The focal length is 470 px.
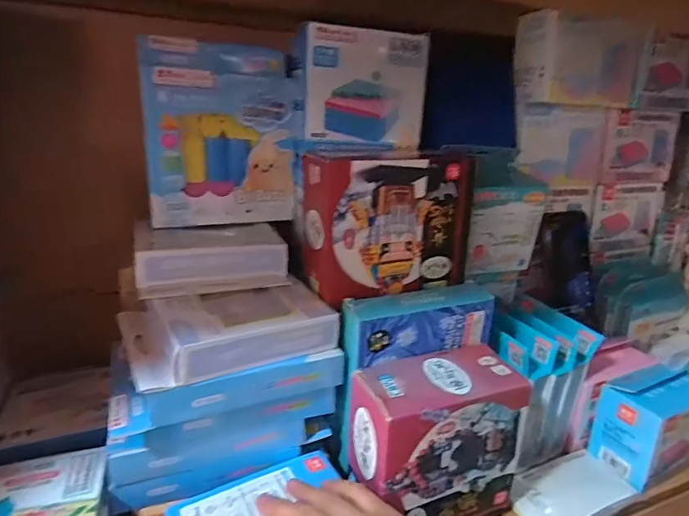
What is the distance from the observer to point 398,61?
0.462m

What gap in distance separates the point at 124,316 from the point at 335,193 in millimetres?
228

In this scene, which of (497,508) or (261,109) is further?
(261,109)

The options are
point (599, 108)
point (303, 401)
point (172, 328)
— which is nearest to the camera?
point (172, 328)

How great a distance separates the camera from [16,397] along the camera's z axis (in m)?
0.499

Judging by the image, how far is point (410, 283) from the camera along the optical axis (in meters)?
0.457

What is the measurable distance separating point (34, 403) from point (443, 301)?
0.427m

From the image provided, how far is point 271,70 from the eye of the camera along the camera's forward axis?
1.719 feet

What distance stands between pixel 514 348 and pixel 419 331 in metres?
0.116

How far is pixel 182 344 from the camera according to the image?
351 mm

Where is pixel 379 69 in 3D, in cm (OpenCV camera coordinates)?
(3.5, -18.5, 45.7)

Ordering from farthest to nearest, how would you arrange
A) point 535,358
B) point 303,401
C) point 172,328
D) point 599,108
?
point 599,108 → point 535,358 → point 303,401 → point 172,328

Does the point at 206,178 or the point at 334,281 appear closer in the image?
the point at 334,281

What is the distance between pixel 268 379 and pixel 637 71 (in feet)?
1.769

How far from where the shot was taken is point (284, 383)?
413 millimetres

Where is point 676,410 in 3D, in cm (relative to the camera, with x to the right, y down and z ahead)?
(39.7, 18.3, 53.8)

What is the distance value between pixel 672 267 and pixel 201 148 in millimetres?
638

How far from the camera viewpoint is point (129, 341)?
1.338ft

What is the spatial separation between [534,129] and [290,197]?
0.981ft

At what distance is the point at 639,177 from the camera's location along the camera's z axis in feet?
2.028

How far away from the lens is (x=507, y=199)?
19.27 inches

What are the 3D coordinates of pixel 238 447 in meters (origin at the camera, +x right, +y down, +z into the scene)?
(-0.091, 0.165, 0.411)

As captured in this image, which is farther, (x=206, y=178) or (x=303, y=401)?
(x=206, y=178)
